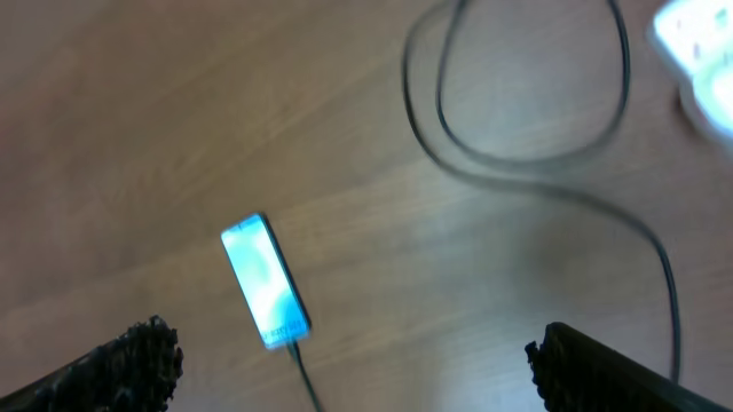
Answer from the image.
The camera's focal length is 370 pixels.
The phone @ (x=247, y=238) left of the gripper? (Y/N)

Y

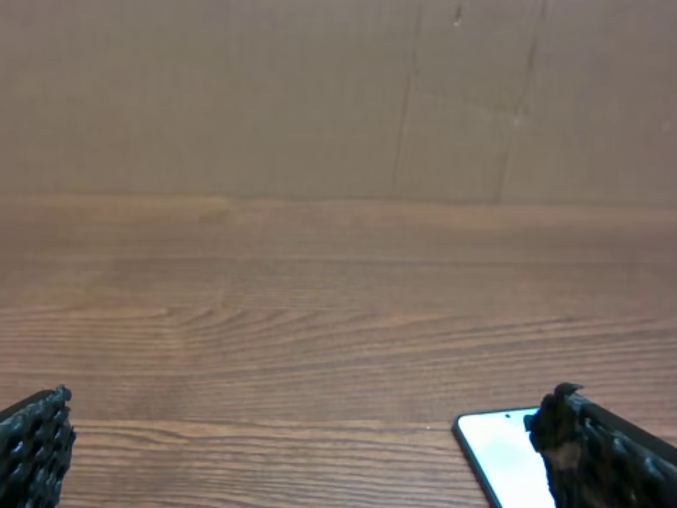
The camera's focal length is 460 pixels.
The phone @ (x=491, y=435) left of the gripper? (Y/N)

N

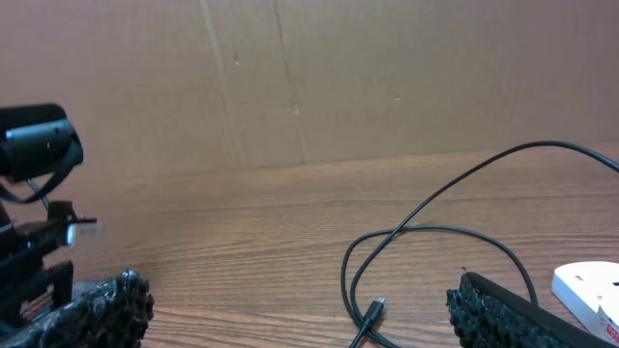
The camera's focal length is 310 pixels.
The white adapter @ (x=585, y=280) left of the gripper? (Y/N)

N

